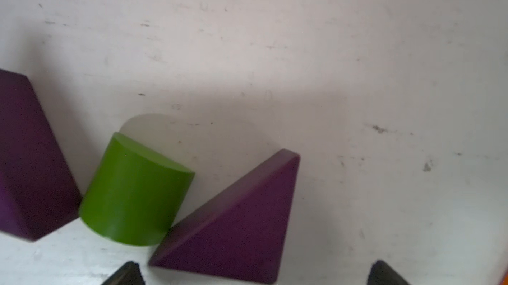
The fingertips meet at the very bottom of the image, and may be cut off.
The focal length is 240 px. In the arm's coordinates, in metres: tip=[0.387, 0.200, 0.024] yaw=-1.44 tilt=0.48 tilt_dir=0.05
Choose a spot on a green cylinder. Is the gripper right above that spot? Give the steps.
Green cylinder: pixel (136, 188)
Where the gripper would land: (255, 259)
Gap right in the image ≈ -0.044 m
Gap up in the image ≈ 0.033 m
Image right, in the arm's axes = (cos(yaw), sin(yaw)) = (cos(-1.44), sin(-1.44)) = (0.130, -0.991)
Image up, in the arm's axes = (-sin(yaw), cos(yaw)) = (0.991, 0.130)
Move = gap right × image right + gap up × image up = -0.044 × (0.130, -0.991) + 0.033 × (0.991, 0.130) = (0.027, 0.048) m
Goal = tip + move = (0.387, 0.200) + (0.027, 0.048) = (0.414, 0.248) m
Length of the move = √(0.027² + 0.048²) = 0.055 m
Lined up (within 0.02 m)? 0.055 ≥ 0.02, so no
